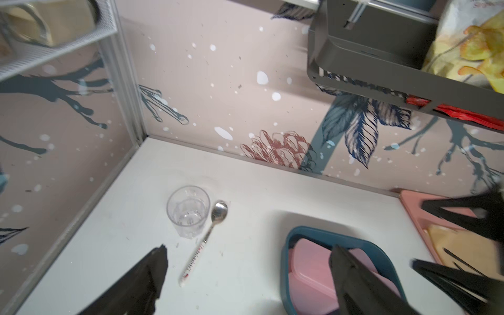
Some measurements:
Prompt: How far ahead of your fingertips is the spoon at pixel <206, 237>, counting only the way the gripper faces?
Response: 8.5 inches

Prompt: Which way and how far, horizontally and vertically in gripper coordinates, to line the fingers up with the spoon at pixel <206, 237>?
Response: 3.8 inches to the left, 9.9 inches down

